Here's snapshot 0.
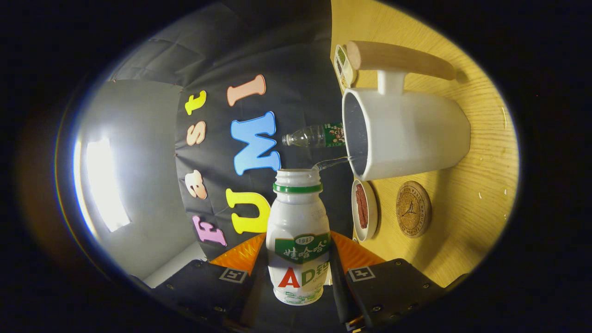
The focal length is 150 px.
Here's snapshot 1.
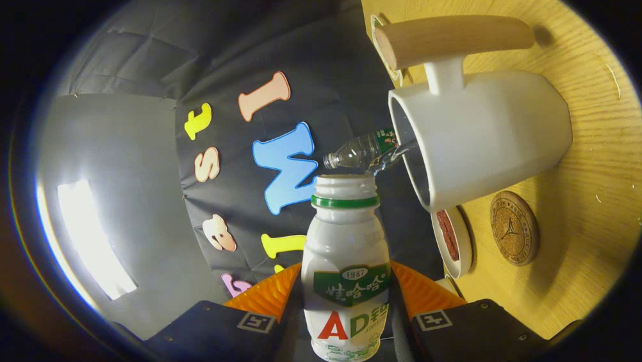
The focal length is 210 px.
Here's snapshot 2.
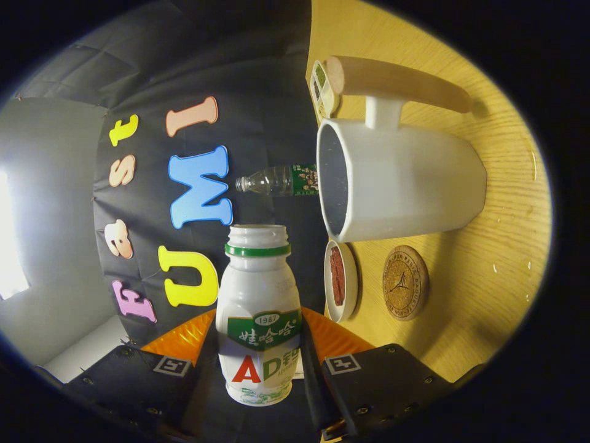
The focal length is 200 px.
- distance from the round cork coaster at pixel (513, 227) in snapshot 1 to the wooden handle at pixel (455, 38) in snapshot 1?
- 5.6 inches
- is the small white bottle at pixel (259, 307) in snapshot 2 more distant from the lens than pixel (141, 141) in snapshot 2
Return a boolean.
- false
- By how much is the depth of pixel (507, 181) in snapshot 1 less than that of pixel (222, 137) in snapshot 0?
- 29.9 inches
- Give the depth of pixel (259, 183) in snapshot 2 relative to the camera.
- 12.4 inches
